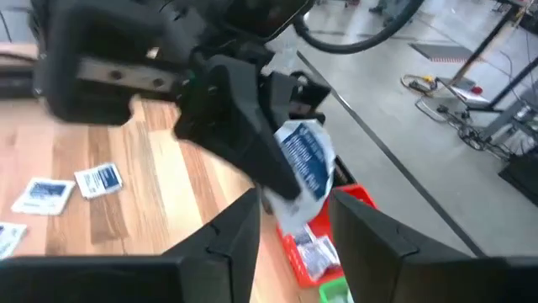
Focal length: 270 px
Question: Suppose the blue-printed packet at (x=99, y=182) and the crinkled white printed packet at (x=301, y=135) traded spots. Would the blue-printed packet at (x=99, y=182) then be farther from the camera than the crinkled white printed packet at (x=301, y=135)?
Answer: no

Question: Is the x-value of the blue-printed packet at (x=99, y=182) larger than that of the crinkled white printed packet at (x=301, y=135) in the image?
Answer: no

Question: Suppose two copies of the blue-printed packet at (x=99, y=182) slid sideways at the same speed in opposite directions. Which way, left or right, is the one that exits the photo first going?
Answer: left

